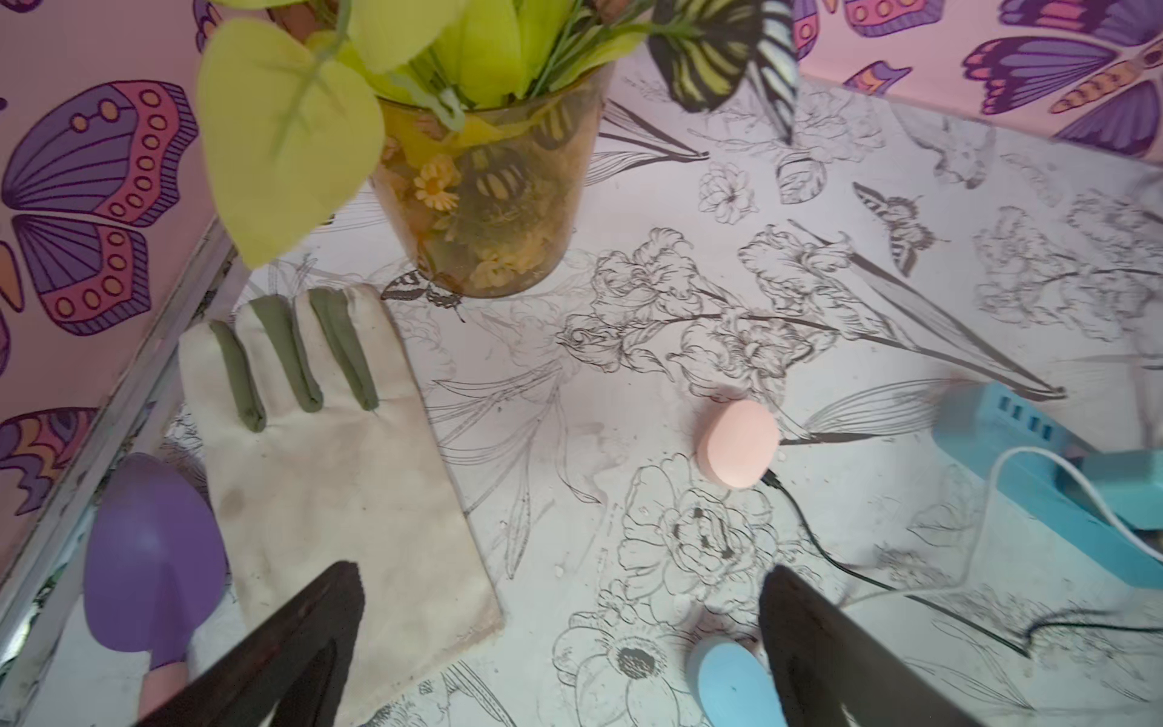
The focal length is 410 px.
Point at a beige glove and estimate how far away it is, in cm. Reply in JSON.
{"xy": [326, 454], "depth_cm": 26.0}
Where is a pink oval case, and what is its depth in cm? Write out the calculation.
Position in the image: (738, 444)
Endpoints: (720, 485), (753, 400)
Apparent span = sqrt((753 - 720)^2 + (485 - 400)^2) = 91 px
Real span ≈ 5.9 cm
Depth = focal length * real span / apparent span = 410 * 5.9 / 91 = 26.6 cm
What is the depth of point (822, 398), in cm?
31.1
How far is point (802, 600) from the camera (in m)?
0.079
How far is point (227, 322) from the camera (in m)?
0.293
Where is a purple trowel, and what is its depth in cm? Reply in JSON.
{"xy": [150, 559], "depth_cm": 23.2}
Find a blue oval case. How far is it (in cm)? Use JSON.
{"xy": [733, 684], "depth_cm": 22.5}
